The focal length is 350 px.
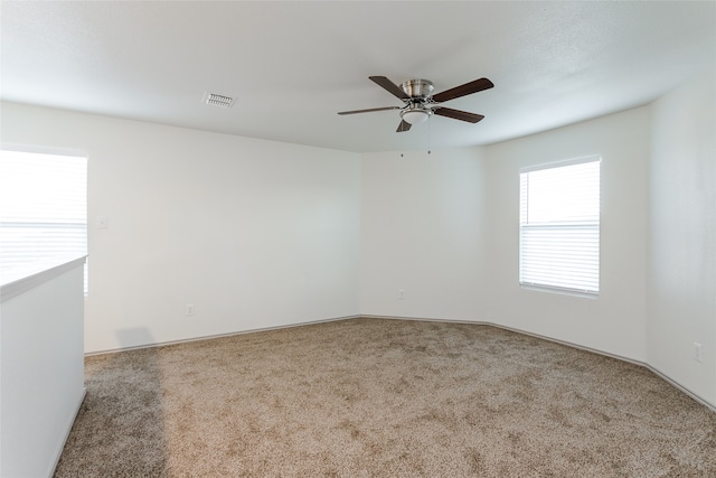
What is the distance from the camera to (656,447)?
207 cm

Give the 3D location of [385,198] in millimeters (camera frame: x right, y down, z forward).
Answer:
(410, -603, 5258)

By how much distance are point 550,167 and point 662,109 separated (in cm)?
117

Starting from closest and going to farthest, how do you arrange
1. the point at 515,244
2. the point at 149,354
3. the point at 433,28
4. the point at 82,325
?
1. the point at 433,28
2. the point at 82,325
3. the point at 149,354
4. the point at 515,244

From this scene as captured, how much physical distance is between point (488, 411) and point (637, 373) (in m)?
1.76

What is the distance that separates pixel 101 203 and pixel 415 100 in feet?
10.9

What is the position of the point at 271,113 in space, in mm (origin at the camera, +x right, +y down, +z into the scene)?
(-874, -1264, 3543)

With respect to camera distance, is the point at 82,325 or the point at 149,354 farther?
the point at 149,354

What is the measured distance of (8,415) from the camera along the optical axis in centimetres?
131

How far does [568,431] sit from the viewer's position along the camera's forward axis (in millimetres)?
2230

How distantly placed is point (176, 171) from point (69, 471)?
3.01 m

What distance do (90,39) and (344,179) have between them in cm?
334

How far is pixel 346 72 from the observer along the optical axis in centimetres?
261

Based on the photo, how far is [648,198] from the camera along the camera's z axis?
3.36m

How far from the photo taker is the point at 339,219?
5.14 metres

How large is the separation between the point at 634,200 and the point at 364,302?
3.47 m

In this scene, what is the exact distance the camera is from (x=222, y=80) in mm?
2770

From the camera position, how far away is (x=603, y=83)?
279cm

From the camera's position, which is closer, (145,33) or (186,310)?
(145,33)

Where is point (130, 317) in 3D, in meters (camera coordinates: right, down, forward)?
(-2.45, 0.84, 3.79)

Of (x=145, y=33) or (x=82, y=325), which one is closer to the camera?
(x=145, y=33)

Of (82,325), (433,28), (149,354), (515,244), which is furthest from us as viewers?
(515,244)

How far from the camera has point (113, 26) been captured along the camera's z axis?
205 centimetres
